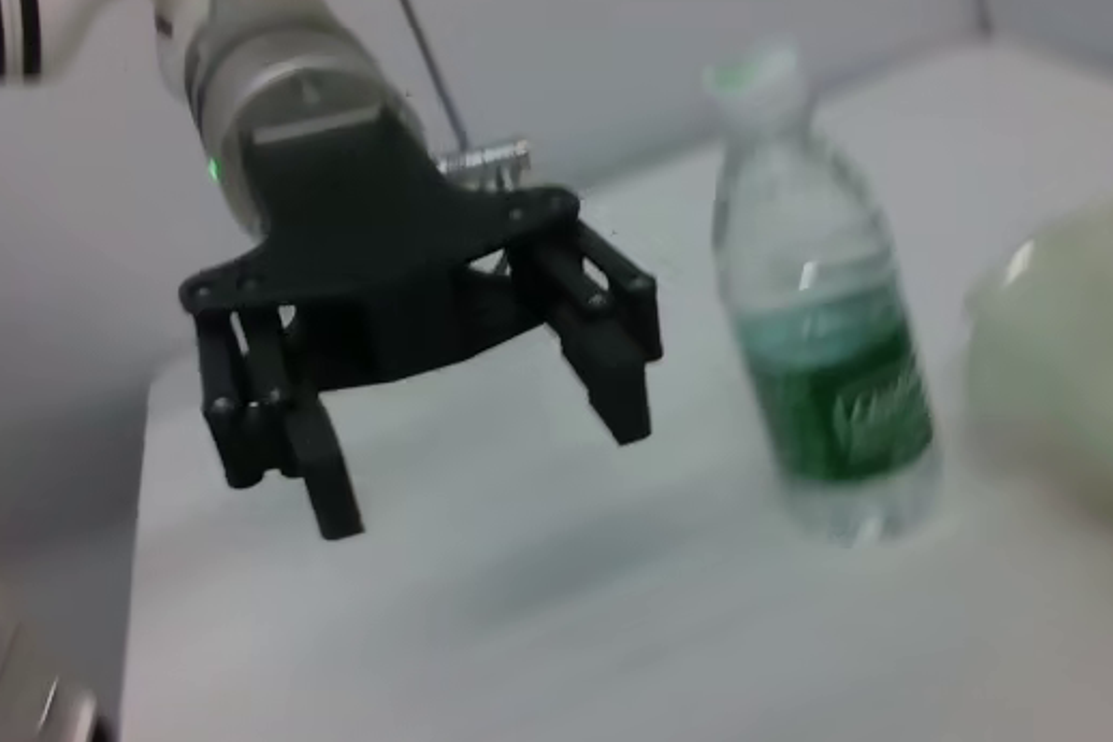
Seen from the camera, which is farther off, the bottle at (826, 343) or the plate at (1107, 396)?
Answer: plate
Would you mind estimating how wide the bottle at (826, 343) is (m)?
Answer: 0.058
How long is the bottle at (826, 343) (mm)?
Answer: 177
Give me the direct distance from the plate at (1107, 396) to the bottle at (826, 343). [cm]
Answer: 13.2
